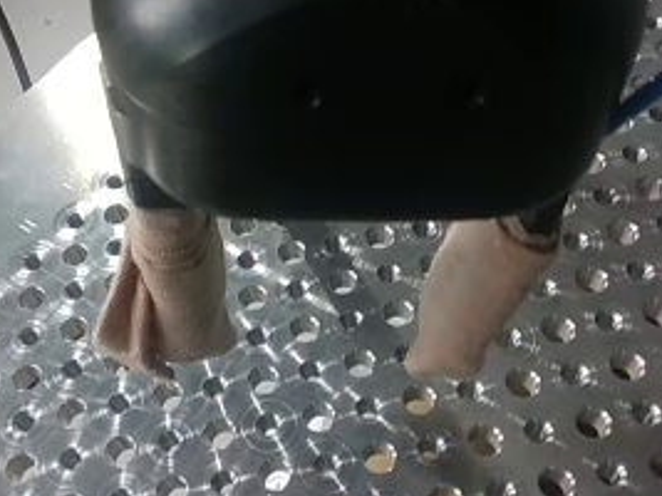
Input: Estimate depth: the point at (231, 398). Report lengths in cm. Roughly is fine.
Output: 21 cm.
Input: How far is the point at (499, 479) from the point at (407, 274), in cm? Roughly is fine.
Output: 7 cm.
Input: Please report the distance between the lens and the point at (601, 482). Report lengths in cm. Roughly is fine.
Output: 19 cm.
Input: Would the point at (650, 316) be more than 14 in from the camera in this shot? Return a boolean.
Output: False
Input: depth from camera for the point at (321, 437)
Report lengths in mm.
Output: 205 mm.
